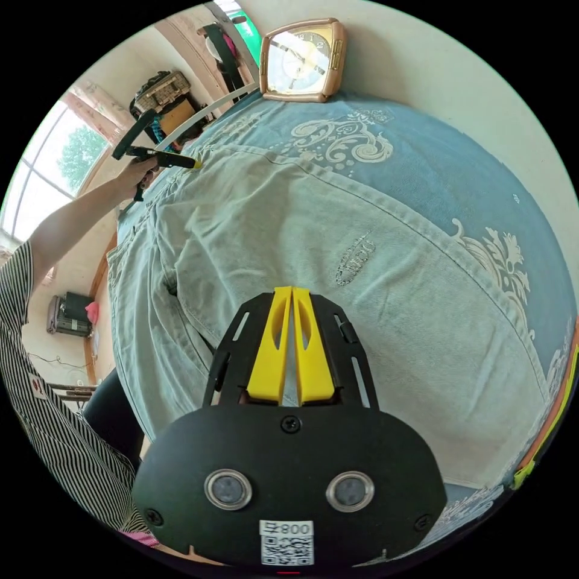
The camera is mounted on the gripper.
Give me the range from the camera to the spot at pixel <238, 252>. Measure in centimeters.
21.9 centimeters
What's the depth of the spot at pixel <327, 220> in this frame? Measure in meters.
0.211 meters
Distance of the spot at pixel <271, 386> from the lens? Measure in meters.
0.061 meters
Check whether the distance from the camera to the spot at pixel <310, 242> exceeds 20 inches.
no
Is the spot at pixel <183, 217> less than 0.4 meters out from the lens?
yes
